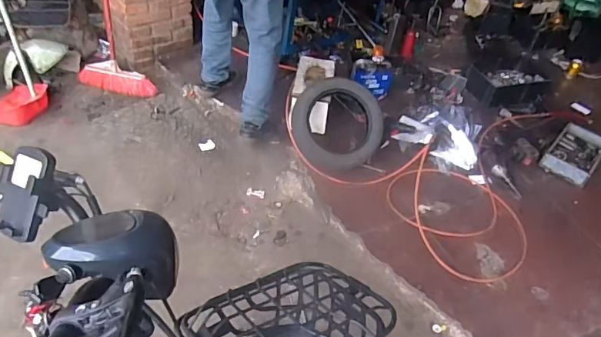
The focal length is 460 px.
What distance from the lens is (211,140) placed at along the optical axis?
2016 millimetres

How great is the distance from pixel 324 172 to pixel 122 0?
118.5cm

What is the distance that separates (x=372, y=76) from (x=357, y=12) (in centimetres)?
52.4

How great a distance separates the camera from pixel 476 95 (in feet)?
7.57

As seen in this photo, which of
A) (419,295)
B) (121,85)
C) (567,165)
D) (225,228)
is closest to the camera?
(419,295)

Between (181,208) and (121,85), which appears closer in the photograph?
(181,208)

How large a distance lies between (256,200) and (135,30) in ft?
3.42

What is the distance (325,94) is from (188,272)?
860 mm

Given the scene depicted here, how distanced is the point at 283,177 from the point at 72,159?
836 millimetres

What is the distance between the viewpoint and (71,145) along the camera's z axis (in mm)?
1911

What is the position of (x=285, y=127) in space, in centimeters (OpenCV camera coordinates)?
(-6.1, -17.0, 192.0)

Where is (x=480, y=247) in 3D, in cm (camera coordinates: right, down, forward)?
(64.6, 28.3, 166.7)

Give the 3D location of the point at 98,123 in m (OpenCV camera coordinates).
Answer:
(-0.892, -0.199, 2.049)

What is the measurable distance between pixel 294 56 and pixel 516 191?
120.0cm

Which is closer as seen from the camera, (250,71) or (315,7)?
(250,71)

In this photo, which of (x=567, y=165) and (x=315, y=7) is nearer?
(x=567, y=165)

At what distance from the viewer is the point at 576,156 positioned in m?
2.05

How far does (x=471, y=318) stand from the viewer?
144.7cm

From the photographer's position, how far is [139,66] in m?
2.29

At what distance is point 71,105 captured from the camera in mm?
2192

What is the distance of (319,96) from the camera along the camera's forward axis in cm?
186.7

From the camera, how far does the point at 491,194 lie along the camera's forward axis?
1.87m

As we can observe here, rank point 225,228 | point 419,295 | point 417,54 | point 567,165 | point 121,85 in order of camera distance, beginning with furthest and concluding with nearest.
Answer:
point 417,54, point 121,85, point 567,165, point 225,228, point 419,295
